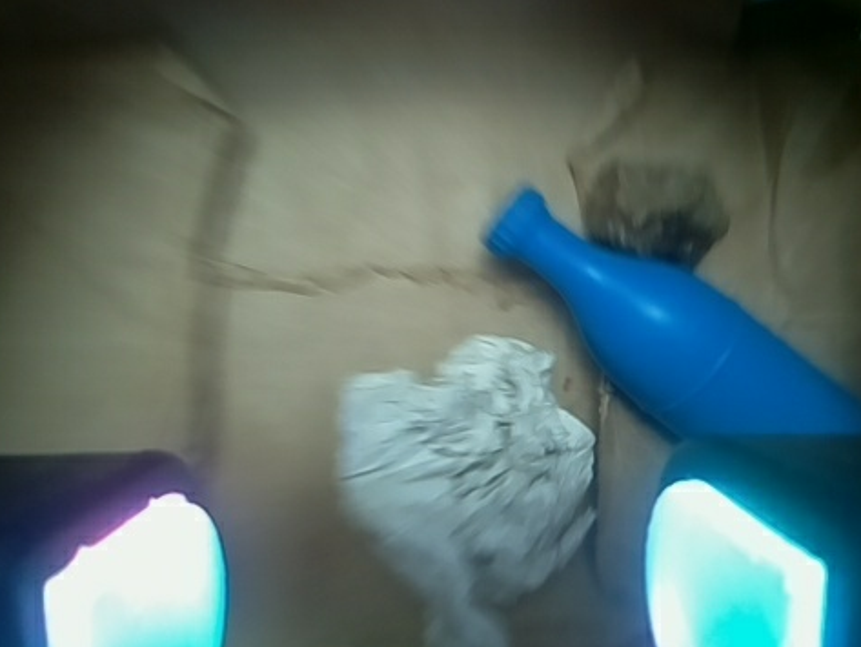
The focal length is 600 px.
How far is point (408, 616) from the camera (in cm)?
14.8
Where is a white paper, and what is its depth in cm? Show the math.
Pixel: (465, 469)
Edges: (386, 557), (592, 449)
Span in the image = sqrt((592 - 386)**2 + (557 - 449)**2) = 233 px
Actual span ~ 6.0 cm
Distance = focal length * actual span / span in the image = 600 * 6.0 / 233 = 15.5 cm
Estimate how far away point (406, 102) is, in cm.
16.2
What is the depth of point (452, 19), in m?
0.162
